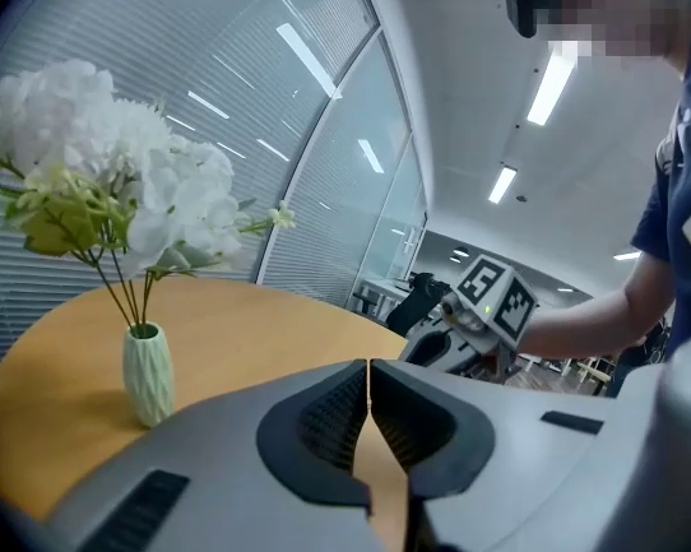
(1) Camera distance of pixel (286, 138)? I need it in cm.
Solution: 67.1 centimeters.
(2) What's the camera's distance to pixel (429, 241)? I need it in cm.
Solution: 455.3 centimeters.
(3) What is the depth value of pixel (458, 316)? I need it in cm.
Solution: 20.5 centimeters.
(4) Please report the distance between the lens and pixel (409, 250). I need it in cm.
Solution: 352.2 centimeters.
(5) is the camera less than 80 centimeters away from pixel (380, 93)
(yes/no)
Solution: No.
